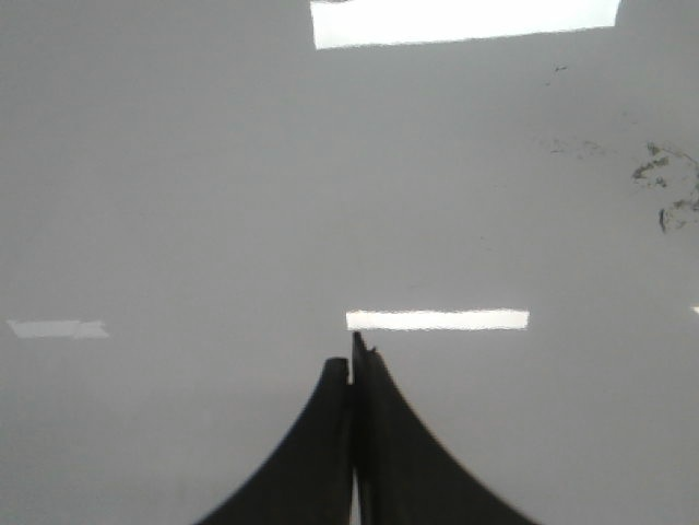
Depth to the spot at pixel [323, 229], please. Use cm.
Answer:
35.5
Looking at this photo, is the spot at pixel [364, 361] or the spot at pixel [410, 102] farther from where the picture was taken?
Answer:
spot at pixel [410, 102]
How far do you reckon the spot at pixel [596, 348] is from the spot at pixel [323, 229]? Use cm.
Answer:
18.3
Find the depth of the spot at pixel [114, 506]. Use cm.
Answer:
33.7
